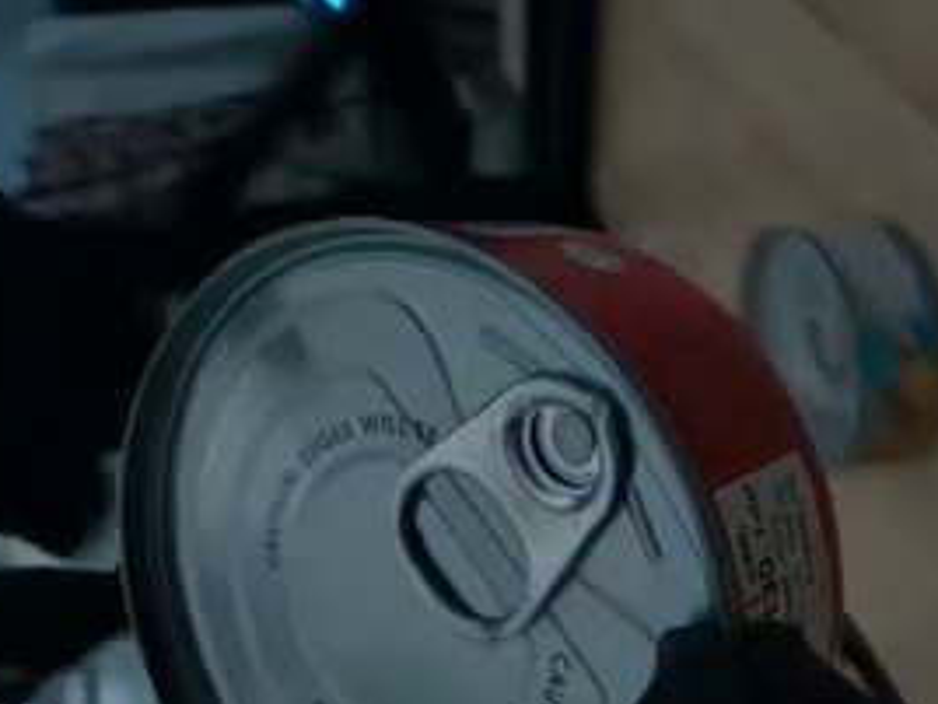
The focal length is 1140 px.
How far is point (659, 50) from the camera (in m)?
0.525
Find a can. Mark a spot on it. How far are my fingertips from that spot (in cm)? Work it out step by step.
Where the fingertips would meet: pixel (734, 658), depth: about 10.9 cm
Can: pixel (841, 288), depth: about 34.7 cm
Forward = object depth - fingertip depth = 34.7 - 10.9 = 23.8 cm
Right of the fingertips: about 5.6 cm
Down from the fingertips: about -7.2 cm
Distance = sqrt(forward^2 + right^2 + down^2) = sqrt(23.8^2 + 5.6^2 + (-7.2)^2) = 25.5 cm
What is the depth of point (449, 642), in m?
0.137
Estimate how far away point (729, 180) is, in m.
0.478
